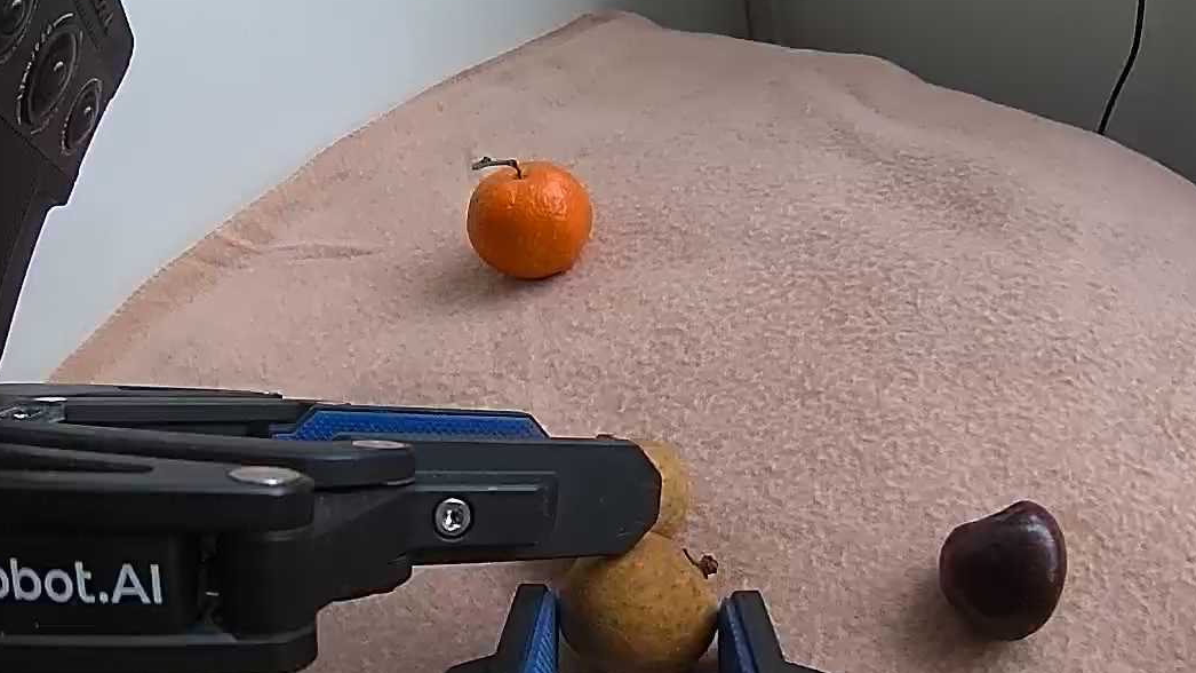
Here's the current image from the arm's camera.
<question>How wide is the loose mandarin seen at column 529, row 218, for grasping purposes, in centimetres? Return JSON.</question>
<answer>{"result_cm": 3.7}</answer>
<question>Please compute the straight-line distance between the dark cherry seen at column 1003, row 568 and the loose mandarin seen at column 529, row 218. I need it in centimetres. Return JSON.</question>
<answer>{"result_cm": 14.9}</answer>
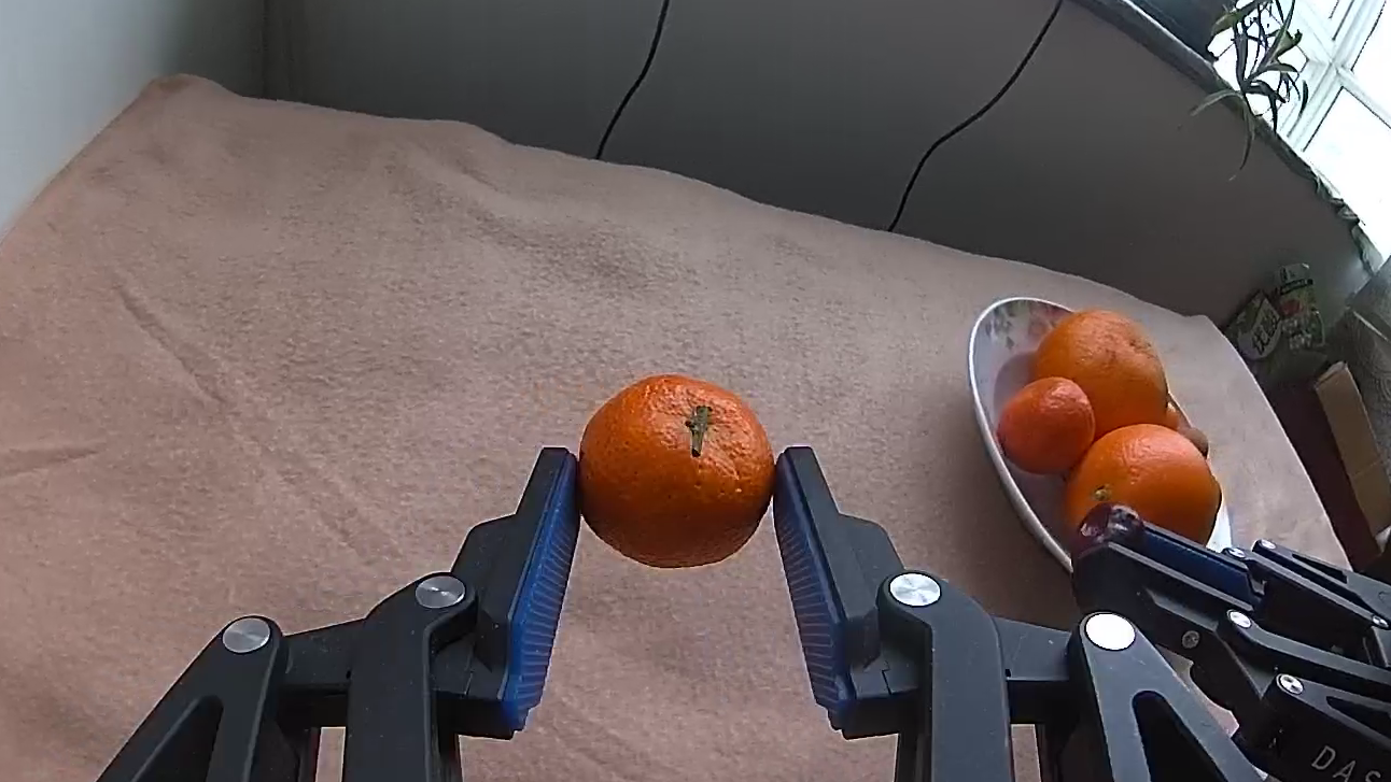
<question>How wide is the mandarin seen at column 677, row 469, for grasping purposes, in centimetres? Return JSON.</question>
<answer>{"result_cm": 3.4}</answer>
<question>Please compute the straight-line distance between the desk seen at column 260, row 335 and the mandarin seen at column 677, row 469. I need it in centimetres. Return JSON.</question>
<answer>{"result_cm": 15.8}</answer>
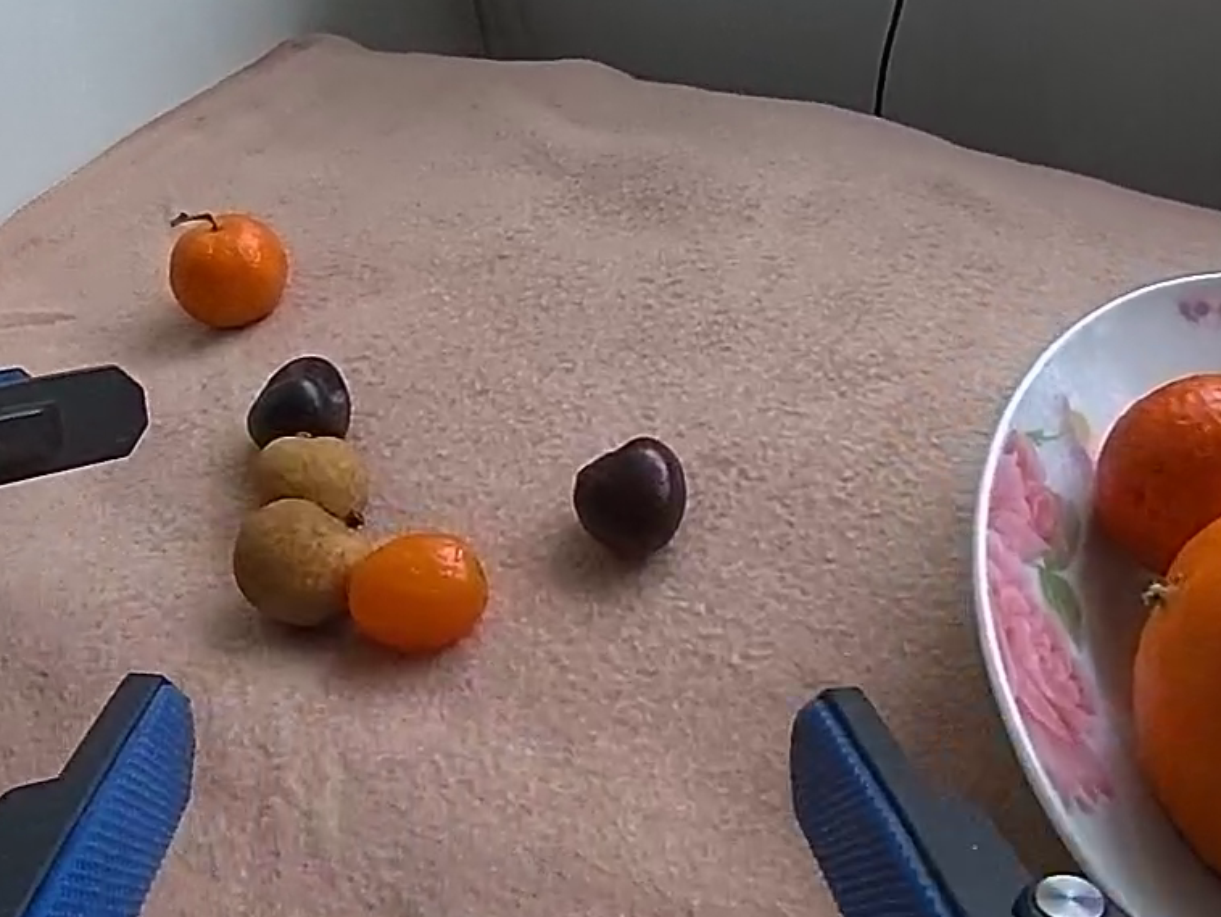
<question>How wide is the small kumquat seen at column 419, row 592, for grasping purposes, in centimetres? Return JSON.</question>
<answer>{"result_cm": 2.9}</answer>
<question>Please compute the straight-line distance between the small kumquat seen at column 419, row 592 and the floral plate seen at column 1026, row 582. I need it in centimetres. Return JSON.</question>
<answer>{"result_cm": 11.4}</answer>
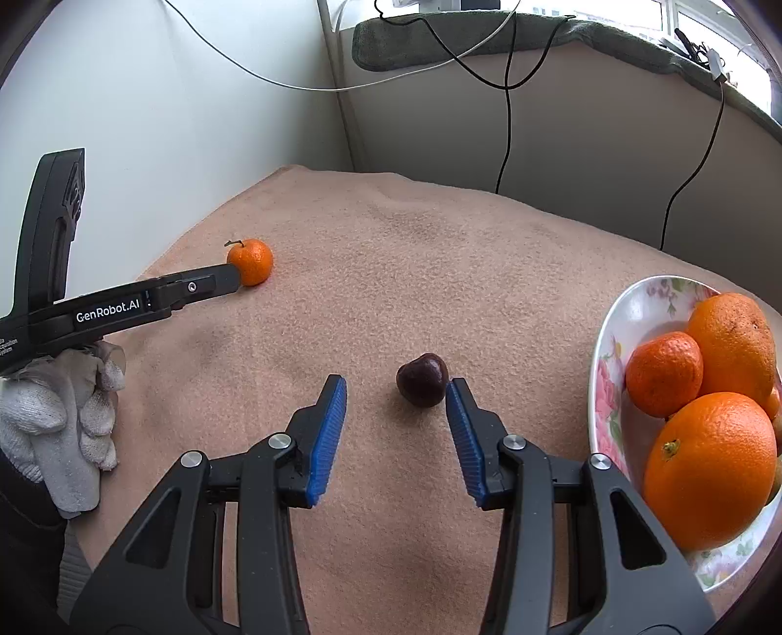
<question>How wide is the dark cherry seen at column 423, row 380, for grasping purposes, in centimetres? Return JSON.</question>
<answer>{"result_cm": 2.4}</answer>
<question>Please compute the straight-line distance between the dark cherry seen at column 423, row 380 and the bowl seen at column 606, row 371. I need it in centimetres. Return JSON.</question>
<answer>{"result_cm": 8.2}</answer>
